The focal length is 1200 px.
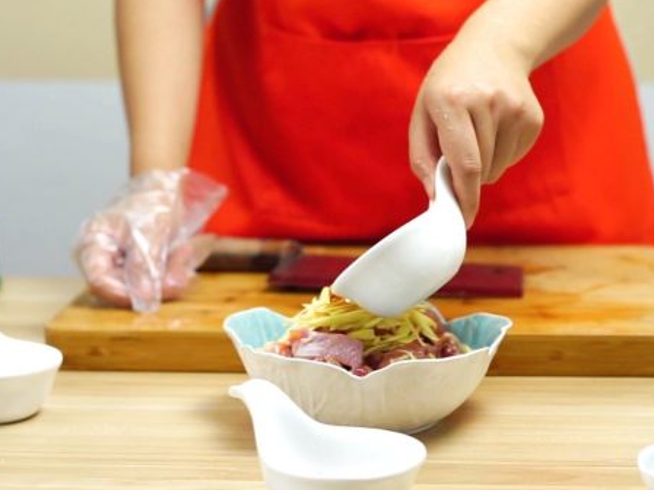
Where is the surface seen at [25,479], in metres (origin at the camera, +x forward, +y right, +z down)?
(0.85, -0.21, 0.16)

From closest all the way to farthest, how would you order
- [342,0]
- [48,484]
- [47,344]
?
[48,484], [47,344], [342,0]

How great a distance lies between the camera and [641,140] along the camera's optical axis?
5.21 ft

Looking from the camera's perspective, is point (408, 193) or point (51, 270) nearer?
point (408, 193)

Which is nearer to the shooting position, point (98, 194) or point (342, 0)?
point (342, 0)

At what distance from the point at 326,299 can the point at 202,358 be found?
0.22m

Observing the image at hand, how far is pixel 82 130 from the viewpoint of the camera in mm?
2762

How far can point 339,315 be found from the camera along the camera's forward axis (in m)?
0.93

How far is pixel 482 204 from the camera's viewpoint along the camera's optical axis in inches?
58.0

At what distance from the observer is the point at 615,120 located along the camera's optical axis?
1.55 meters

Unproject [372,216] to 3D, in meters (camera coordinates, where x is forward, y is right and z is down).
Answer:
(1.48, 0.06, -0.04)

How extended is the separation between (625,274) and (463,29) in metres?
0.38

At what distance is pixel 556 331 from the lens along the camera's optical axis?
42.5 inches

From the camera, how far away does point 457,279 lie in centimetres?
126

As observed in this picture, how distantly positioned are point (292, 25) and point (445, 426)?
27.2 inches

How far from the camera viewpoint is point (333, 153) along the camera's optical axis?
148 centimetres

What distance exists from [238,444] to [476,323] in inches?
9.1

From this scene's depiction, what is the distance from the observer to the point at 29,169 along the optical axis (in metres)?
2.80

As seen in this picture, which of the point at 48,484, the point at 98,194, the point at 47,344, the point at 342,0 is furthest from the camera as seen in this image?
the point at 98,194

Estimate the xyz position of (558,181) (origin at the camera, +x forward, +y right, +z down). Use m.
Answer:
(1.48, 0.29, -0.08)

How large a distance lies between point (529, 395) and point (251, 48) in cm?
73

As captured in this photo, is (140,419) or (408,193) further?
(408,193)

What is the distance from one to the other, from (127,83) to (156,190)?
193mm
